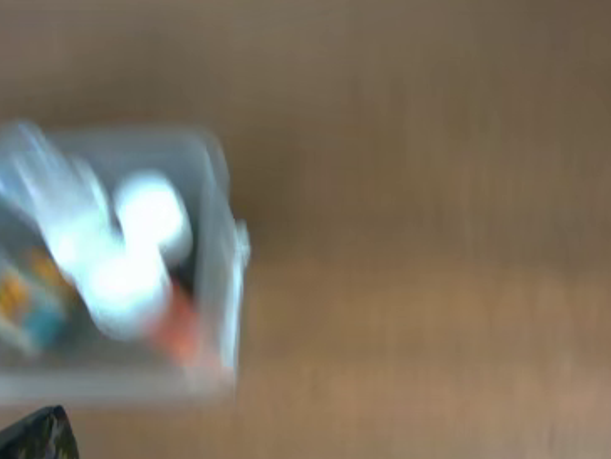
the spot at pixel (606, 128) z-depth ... 14.7 in
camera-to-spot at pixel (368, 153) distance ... 15.3 in
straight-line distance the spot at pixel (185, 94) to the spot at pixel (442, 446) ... 12.2 in
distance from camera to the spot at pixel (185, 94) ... 16.9 in
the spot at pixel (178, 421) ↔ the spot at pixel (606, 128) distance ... 13.7 in
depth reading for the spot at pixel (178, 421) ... 13.0 in
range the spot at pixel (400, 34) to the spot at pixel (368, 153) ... 4.4 in
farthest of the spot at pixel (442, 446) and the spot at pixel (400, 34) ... the spot at pixel (400, 34)
